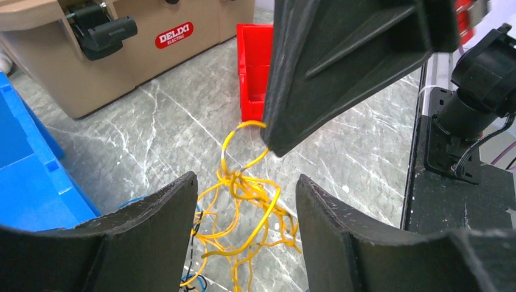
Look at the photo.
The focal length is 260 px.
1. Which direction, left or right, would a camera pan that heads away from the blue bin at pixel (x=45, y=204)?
right
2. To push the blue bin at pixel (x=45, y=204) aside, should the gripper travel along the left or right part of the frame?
left
